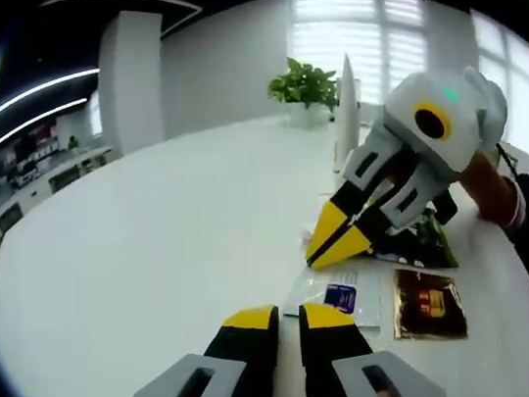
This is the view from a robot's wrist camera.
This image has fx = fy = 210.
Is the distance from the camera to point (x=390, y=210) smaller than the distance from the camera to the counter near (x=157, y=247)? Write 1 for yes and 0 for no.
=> 1
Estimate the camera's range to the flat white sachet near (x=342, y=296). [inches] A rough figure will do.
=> around 5 inches
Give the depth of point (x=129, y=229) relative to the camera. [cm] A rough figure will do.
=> around 23 centimetres
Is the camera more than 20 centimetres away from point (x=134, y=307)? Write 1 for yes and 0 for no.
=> 0
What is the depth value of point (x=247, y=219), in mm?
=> around 231 millimetres
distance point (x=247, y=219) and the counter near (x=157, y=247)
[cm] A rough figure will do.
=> around 10 centimetres
